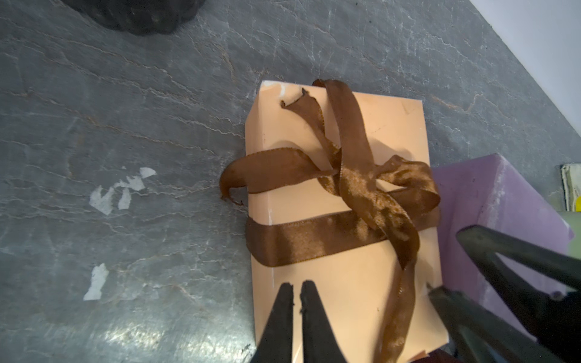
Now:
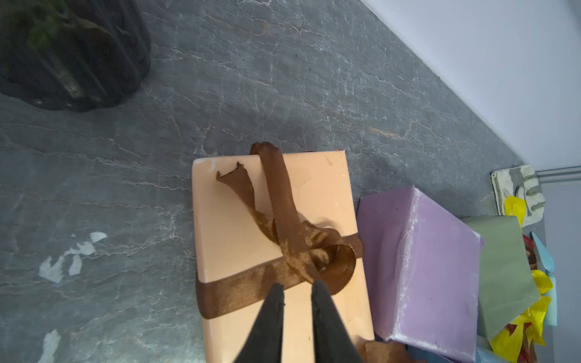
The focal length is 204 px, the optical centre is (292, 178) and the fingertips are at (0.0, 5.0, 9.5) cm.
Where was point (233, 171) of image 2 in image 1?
[299, 99]
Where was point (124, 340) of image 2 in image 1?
[170, 286]
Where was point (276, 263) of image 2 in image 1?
[346, 215]
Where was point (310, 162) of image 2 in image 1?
[384, 106]
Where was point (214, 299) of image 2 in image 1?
[277, 244]
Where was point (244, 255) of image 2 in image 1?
[310, 201]
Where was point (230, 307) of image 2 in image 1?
[297, 256]
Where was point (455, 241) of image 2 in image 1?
[543, 226]
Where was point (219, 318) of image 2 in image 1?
[282, 269]
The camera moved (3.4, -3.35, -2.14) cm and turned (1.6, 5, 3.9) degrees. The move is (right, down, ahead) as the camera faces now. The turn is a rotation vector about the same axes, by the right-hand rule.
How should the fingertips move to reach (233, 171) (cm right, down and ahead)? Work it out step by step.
In image 1: (299, 99)
Lens distortion: small
With the camera's turn undone = (299, 99) rotated by (-1.6, -5, -3.9) degrees = (276, 106)
Parallax in y = 106 - 171 = -65 px
Pixels from centre = 106 - 178 = -72 px
Depth = (focal length * move down - pixels from centre * move ahead) / parallax = (204 * (-3.35) - (-72) * (-2.14)) / (-65) = (-683.4 - 154.08) / (-65) = -837.48 / (-65) = 12.9 cm
Right of the camera = (x - centre x) * depth / focal length = (233 - 292) * 12.9 / 204 = -3.7 cm
Down from the camera = (y - centre y) * depth / focal length = (171 - 178) * 12.9 / 204 = -0.4 cm
From the fingertips = (right, down, depth) - fingertips = (-3.7, -0.4, 12.9) - (0.0, 5.0, 9.5) = (-3.7, -5.4, 3.4) cm
Would the fingertips close on that exact spot? no
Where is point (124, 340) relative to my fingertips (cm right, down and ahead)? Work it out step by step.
In image 1: (170, 286)
Lens distortion: small, but non-square pixels can throw off triangulation
Depth ≈ 15.1 cm
Right of the camera ≈ -12.5 cm
Down from the camera ≈ 11.2 cm
From the fingertips = (right, down, depth) - fingertips = (-12.5, 11.2, 15.1) - (0.0, 5.0, 9.5) = (-12.5, 6.2, 5.6) cm
Would the fingertips close on that exact spot? no
